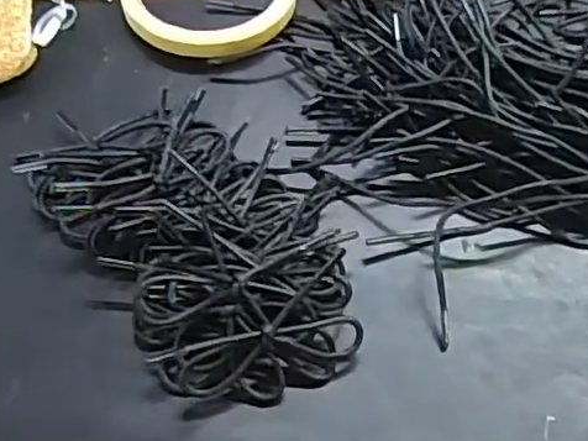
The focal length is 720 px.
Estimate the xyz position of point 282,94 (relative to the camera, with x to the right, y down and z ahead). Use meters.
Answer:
(-0.006, -0.066, 0.377)

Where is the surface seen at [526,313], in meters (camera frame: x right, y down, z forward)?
(0.103, 0.041, 0.314)

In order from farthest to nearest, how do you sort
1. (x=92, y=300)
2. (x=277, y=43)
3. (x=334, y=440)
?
(x=277, y=43) → (x=92, y=300) → (x=334, y=440)

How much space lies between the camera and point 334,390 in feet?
0.97

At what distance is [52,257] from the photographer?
0.32 m

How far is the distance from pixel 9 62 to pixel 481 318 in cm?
25.6

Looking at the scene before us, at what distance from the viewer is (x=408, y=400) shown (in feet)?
0.96

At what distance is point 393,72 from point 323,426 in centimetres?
17.0

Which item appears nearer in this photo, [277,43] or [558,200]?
[558,200]

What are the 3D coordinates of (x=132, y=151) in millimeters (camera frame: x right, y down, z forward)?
(-73, -32, 335)

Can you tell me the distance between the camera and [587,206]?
1.070 feet

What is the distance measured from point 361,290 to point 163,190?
9.7 cm

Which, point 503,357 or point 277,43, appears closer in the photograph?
point 503,357

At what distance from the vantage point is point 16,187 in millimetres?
340

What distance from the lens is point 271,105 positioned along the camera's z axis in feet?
1.23

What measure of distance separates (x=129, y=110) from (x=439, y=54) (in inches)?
6.20

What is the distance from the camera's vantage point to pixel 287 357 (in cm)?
29.1

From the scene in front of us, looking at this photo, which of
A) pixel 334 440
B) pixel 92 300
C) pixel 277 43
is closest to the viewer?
pixel 334 440

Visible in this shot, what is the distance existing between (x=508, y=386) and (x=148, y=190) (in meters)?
0.17

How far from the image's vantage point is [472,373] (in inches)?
11.78

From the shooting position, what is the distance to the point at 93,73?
375 millimetres

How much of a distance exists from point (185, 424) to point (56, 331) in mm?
68

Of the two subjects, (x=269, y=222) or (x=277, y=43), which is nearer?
(x=269, y=222)
